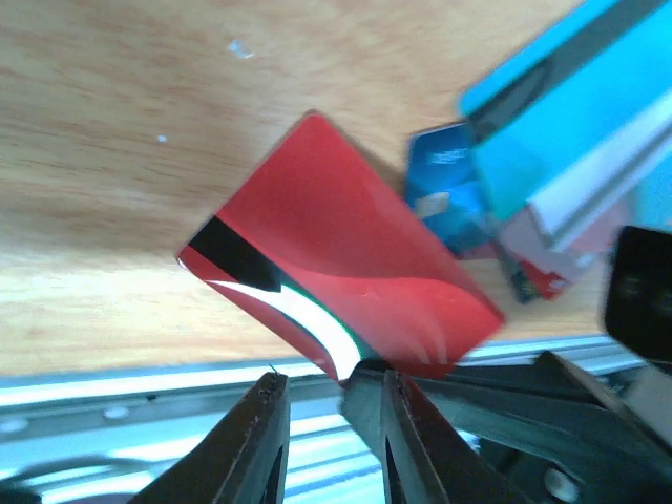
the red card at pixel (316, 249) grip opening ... 5.6 centimetres
